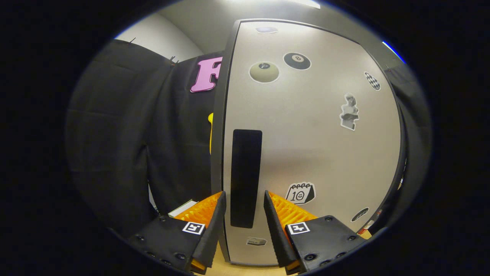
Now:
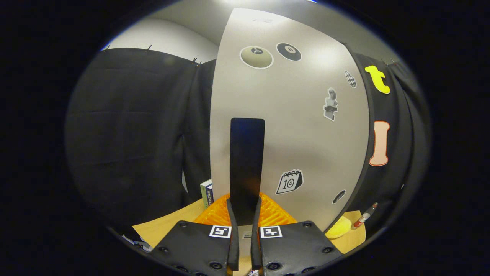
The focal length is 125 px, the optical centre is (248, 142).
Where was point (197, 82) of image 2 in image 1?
[168, 84]
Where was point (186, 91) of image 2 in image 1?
[155, 93]
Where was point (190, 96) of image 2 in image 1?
[158, 99]
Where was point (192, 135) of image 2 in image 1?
[157, 146]
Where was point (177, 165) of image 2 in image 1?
[141, 182]
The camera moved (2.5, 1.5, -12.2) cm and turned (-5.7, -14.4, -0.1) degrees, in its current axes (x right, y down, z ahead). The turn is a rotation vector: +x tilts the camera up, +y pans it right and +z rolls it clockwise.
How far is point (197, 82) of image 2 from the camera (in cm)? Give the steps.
In image 1: (168, 84)
Lens distortion: too large to triangulate
Depth by eye ≈ 93.2 cm
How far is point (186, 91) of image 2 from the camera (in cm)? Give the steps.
In image 1: (155, 93)
Lens distortion: too large to triangulate
Depth by eye ≈ 93.6 cm
